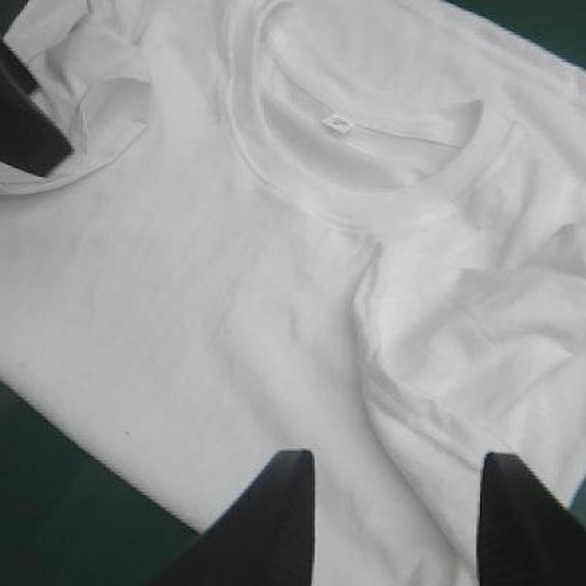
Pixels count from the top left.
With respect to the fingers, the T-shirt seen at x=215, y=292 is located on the left.
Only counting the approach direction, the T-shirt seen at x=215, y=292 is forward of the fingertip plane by 271 millimetres.
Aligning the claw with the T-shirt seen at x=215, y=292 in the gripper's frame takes 98 millimetres left and 55 millimetres down.
